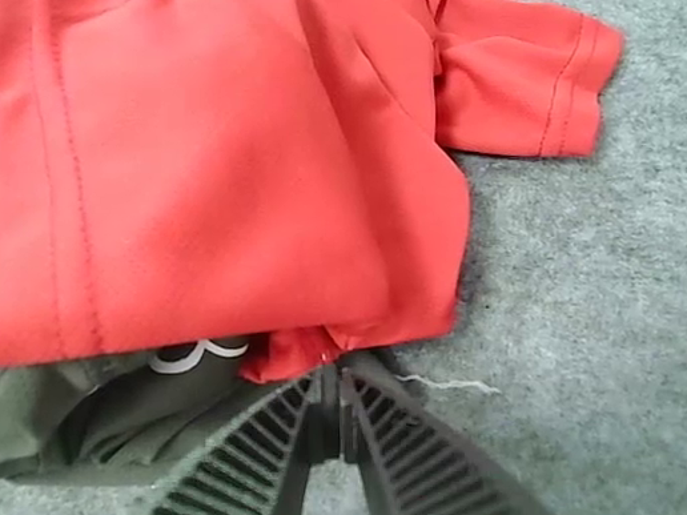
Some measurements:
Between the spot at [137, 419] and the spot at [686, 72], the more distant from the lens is the spot at [686, 72].
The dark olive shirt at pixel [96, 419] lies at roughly 169 mm from the camera.
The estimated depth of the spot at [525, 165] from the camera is 227 mm.
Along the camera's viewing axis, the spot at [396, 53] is 210 mm out.
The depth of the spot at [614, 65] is 239 mm.
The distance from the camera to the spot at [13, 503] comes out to 189 mm.
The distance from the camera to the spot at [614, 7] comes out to 262 mm.
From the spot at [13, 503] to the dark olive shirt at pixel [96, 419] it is 51 mm.
